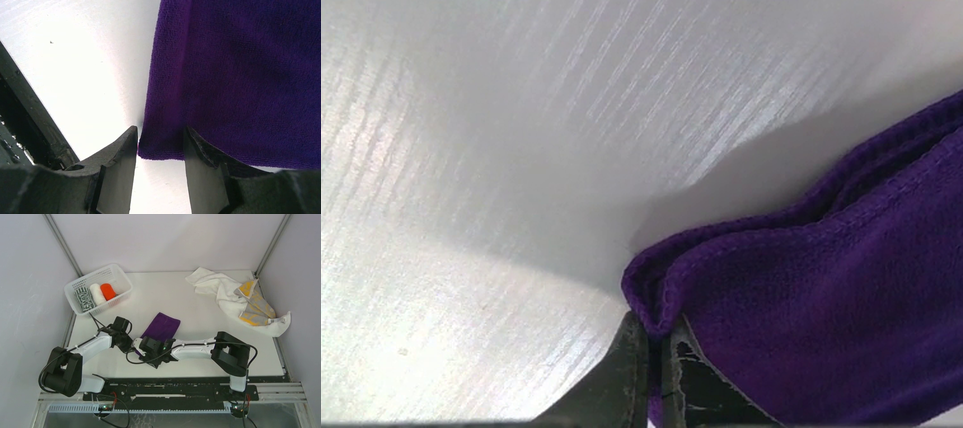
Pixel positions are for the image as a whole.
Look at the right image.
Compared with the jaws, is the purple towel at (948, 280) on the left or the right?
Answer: right
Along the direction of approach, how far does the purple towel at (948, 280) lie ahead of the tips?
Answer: approximately 2.7 centimetres
